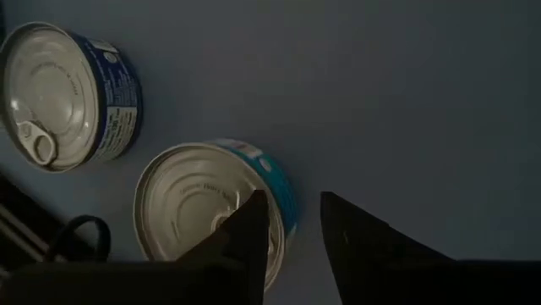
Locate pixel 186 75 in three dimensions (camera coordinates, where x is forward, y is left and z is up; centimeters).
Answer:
(16.5, 5.2, 4.8)

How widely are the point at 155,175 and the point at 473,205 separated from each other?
0.16 m

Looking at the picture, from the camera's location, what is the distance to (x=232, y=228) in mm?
71

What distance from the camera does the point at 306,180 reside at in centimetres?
15.3

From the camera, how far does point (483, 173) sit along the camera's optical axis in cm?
12.7

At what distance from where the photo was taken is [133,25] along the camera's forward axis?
0.556 feet

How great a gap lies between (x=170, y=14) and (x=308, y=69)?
0.09m

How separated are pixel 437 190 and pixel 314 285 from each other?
87 millimetres

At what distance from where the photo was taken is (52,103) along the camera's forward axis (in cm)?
15.9

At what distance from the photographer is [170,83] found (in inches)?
6.65

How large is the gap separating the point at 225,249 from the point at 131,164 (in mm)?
155

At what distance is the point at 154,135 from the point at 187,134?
0.03 metres

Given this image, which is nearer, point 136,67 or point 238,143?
point 238,143

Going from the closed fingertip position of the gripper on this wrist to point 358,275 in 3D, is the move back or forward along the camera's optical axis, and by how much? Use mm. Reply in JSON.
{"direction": "back", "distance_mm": 37}

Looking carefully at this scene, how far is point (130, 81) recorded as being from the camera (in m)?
0.17

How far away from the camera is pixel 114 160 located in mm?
191

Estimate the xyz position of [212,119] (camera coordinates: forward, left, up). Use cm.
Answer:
(16.4, 3.6, 2.2)

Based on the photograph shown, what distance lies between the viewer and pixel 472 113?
0.12 meters

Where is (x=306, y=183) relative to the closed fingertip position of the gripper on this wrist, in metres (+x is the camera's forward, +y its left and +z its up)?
(0.044, -0.009, 0.003)

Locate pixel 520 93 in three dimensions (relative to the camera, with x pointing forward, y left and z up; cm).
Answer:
(11.8, -10.8, 2.7)

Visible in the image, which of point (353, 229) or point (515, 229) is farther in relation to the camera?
point (515, 229)

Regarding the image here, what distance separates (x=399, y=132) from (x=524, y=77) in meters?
0.05

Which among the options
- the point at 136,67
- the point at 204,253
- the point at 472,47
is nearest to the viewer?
the point at 204,253

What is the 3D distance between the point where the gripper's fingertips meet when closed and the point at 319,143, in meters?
0.05

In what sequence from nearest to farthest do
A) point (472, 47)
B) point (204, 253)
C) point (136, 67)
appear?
1. point (204, 253)
2. point (472, 47)
3. point (136, 67)

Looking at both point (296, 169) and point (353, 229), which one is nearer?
point (353, 229)

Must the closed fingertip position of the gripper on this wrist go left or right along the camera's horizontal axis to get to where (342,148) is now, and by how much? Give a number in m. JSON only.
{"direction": "right", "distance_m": 0.027}
